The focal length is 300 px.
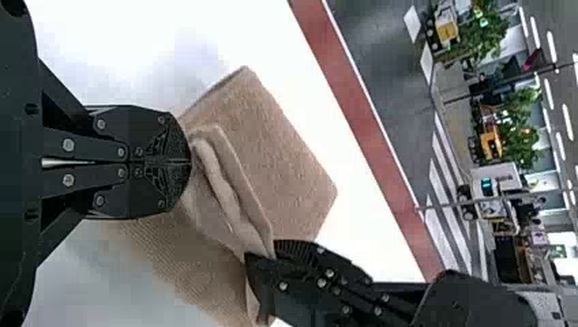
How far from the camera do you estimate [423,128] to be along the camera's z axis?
489.9cm

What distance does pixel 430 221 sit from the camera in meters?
3.903

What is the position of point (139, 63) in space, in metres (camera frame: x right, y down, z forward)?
(-0.133, -0.088, 0.260)

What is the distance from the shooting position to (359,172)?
1.827ft

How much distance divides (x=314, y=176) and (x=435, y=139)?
19.008 feet

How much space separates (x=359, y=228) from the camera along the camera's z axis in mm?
512

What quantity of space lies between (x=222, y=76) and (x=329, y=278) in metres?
0.247

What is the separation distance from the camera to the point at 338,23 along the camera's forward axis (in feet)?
9.742

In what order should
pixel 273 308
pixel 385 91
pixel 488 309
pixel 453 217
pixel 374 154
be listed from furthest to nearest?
pixel 453 217
pixel 385 91
pixel 374 154
pixel 273 308
pixel 488 309

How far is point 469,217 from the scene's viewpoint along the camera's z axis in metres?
6.264

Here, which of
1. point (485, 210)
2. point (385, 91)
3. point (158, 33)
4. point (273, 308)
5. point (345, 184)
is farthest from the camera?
point (485, 210)

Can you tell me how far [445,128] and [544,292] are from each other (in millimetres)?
4691

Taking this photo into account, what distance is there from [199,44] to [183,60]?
0.035 meters

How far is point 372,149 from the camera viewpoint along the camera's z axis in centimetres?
288.1

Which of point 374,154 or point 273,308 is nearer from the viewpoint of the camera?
point 273,308

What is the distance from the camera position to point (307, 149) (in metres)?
0.337

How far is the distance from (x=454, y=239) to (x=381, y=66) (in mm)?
3099

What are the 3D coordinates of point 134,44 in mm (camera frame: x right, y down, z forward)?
(-137, -105, 259)

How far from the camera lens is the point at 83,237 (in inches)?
7.88

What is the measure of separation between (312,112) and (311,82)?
0.182 feet

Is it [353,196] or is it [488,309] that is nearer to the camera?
[488,309]

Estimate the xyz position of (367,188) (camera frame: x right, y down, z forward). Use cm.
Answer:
(15.0, 5.1, 56.9)

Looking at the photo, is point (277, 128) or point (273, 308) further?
point (277, 128)
